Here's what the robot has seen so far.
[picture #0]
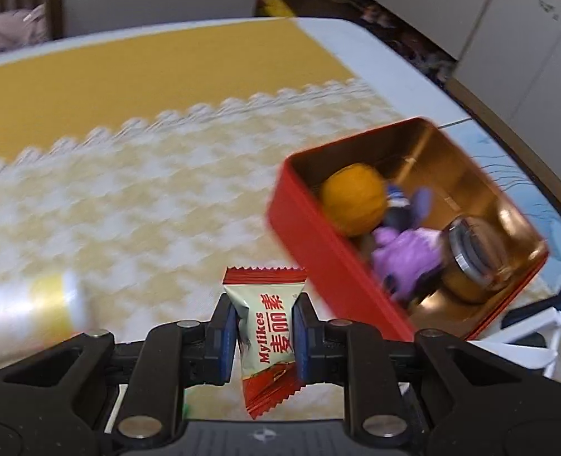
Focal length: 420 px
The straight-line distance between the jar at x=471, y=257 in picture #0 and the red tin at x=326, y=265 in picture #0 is 12.6 centimeters.
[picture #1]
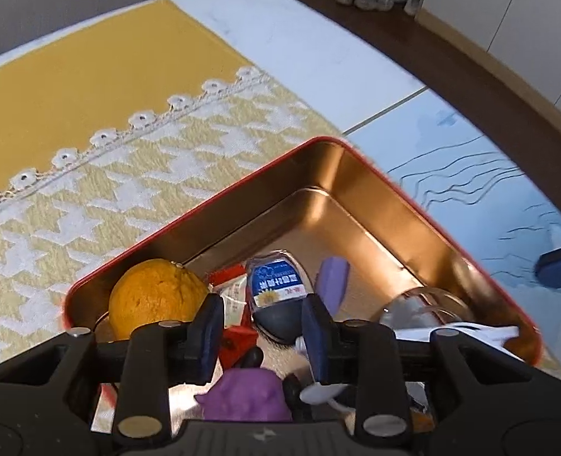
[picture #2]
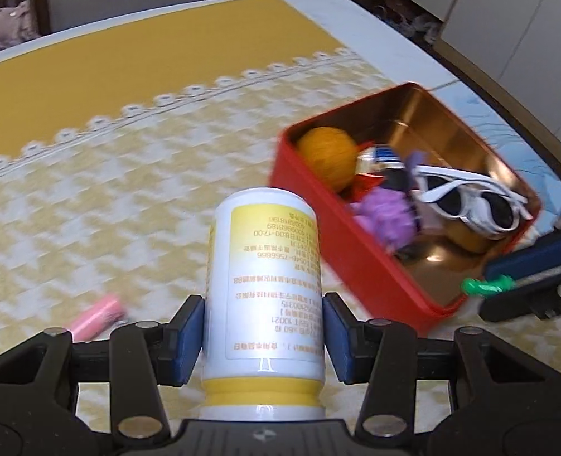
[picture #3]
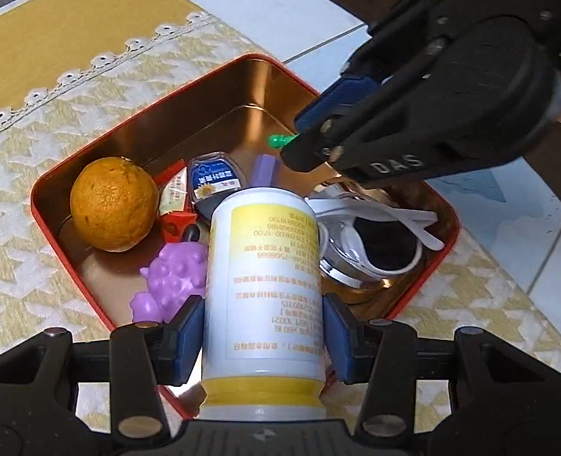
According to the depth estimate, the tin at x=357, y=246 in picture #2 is 28.4 centimeters from the camera.
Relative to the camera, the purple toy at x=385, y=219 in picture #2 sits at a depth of 30.1 centimeters.
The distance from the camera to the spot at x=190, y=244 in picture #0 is 31.6 centimeters.
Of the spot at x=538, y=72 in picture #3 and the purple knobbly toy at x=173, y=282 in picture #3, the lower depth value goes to the spot at x=538, y=72 in picture #3.
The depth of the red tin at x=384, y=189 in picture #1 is 23.9 centimeters.
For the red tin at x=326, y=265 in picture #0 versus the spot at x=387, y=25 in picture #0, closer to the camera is the red tin at x=326, y=265 in picture #0.
